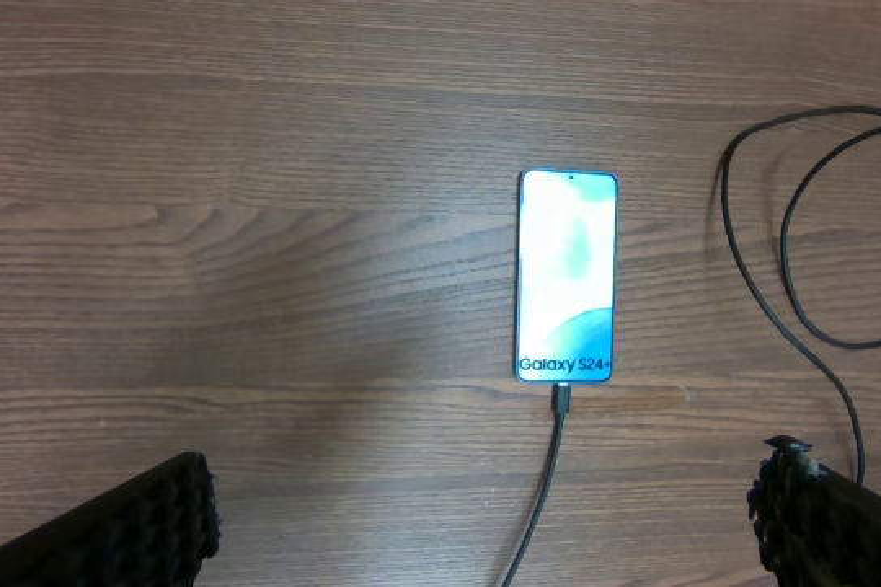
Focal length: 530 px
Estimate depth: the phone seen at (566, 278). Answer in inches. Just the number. 15.6
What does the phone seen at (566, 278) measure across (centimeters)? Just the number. 7.4
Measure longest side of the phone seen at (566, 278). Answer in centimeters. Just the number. 15.5
